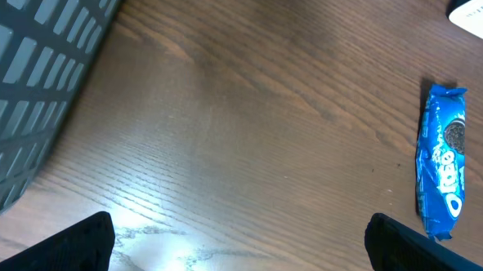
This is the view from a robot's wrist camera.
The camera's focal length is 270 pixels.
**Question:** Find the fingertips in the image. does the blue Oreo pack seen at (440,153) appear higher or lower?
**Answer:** Higher.

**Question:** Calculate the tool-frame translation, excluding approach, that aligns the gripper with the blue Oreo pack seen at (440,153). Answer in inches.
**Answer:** 10.1 in right, 3.8 in down.

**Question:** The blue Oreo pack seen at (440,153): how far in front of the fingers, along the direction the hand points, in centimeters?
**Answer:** About 21.5 cm.

